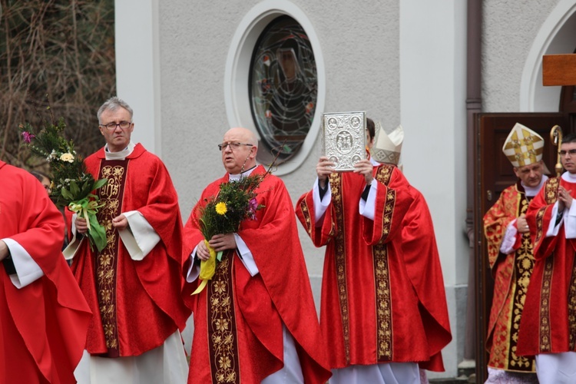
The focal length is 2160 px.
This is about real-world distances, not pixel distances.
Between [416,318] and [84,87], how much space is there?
19.6 m

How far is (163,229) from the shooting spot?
48.0ft

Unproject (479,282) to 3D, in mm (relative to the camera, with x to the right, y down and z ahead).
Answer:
(1515, 713, 17109)

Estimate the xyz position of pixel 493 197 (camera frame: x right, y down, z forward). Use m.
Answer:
(1.63, 0.05, 17.14)

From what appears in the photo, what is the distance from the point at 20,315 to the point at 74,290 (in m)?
0.79

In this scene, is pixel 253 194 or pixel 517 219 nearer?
pixel 253 194

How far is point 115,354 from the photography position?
1435 cm

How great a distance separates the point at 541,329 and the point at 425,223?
108 centimetres

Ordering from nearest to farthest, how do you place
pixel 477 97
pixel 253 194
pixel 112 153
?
pixel 253 194 → pixel 112 153 → pixel 477 97

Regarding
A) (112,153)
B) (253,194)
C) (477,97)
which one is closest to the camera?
(253,194)

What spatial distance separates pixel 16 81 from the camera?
1245 inches

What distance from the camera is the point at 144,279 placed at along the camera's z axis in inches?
575

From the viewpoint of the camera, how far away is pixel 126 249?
1458 centimetres

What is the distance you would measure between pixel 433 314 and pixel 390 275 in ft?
1.88

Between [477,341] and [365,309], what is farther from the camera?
[477,341]

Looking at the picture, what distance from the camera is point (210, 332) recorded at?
12.9m

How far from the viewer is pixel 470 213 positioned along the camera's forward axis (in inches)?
726

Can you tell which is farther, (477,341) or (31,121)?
(31,121)

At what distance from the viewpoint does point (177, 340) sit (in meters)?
15.5

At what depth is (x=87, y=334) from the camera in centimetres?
1434

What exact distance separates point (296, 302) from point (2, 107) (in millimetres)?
18745

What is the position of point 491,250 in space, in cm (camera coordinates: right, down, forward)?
(154, 44, 1631)

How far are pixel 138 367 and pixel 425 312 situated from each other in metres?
2.01
